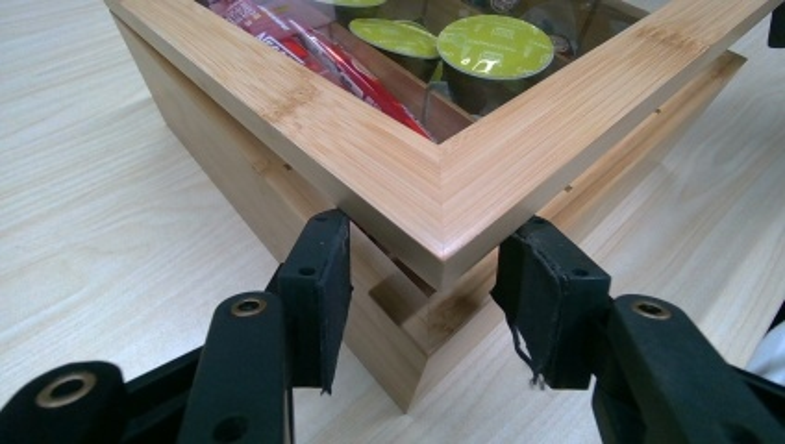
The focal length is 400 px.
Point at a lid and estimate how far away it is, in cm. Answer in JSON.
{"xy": [495, 47], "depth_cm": 18.0}
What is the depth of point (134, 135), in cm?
25.2
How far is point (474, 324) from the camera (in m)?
0.111
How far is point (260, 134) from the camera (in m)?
0.115
